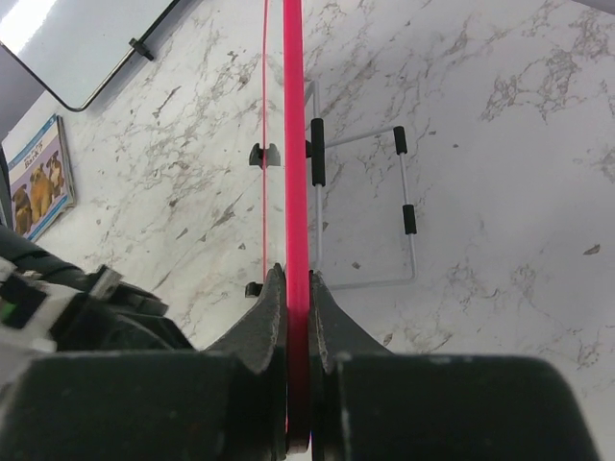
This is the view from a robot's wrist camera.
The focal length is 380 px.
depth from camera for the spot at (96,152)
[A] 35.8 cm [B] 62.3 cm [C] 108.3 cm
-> B
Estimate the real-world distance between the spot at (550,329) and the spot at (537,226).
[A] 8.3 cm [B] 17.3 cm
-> A
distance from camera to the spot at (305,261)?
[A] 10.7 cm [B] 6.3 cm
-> A
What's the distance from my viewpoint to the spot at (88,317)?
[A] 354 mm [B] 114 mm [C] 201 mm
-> C
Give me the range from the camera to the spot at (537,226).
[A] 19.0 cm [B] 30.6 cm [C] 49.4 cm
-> B
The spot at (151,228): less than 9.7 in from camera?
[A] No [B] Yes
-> A
